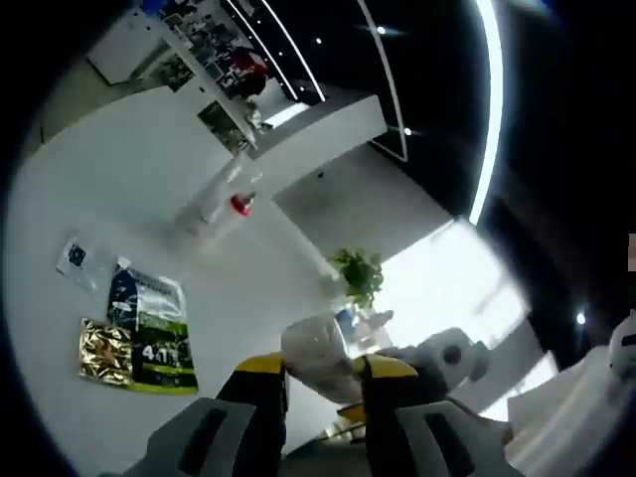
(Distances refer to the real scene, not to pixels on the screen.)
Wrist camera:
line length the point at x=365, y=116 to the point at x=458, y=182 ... 1.6 metres.
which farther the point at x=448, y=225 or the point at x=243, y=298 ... The point at x=448, y=225.
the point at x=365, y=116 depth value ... 2.4 metres.
